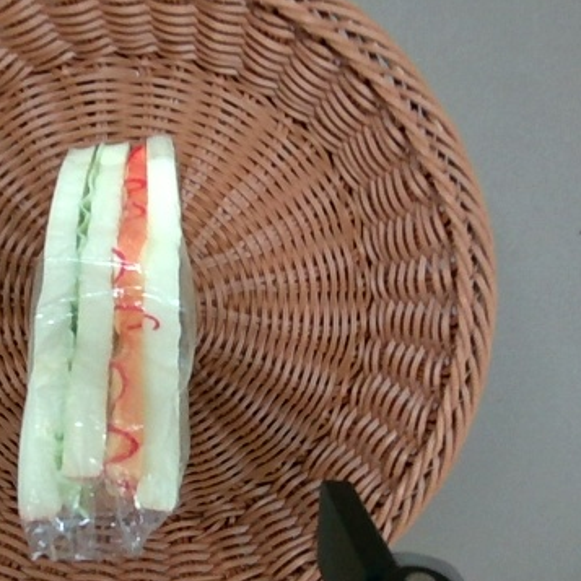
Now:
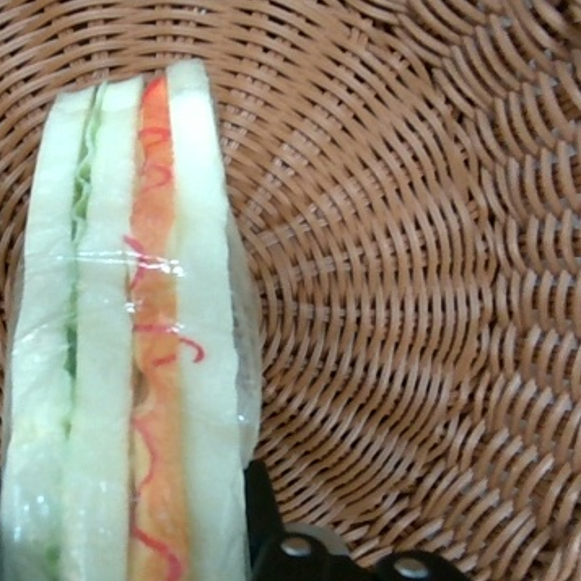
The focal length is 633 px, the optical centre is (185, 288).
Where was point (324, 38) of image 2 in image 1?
[259, 127]
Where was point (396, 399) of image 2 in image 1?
[294, 387]
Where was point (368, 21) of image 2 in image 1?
[289, 119]
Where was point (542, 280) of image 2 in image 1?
[397, 307]
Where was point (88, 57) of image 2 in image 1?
[93, 124]
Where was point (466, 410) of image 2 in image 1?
[345, 401]
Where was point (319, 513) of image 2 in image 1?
[234, 471]
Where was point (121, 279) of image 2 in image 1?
[109, 275]
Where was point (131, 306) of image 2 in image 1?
[114, 293]
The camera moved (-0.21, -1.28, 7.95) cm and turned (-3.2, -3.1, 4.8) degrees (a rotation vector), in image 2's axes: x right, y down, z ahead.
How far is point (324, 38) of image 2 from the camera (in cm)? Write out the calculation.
Same point in image 1: (259, 127)
Lens distortion: small
With the camera's turn undone = (259, 127) rotated by (3.2, 3.1, -4.8) degrees = (280, 80)
Disparity in x = 280 - 324 = -44 px
Pixels from centre = 280 - 185 = 95 px
Depth = (focal length · move right - pixels from centre · move ahead) / disparity = (633 · (-0.21) - 95 · 7.95) / (-44) = (-132.93 - 755.25) / (-44) = -888.18 / (-44) = 20.2 cm
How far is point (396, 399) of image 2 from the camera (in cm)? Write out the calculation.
Same point in image 1: (294, 387)
Lens distortion: small
With the camera's turn undone = (294, 387) rotated by (3.2, 3.1, -4.8) degrees = (335, 341)
Disparity in x = 335 - 396 = -61 px
Pixels from centre = 335 - 185 = 150 px
Depth = (focal length · move right - pixels from centre · move ahead) / disparity = (633 · (-0.21) - 150 · 7.95) / (-61) = (-132.93 - 1192.5) / (-61) = -1325.43 / (-61) = 21.7 cm
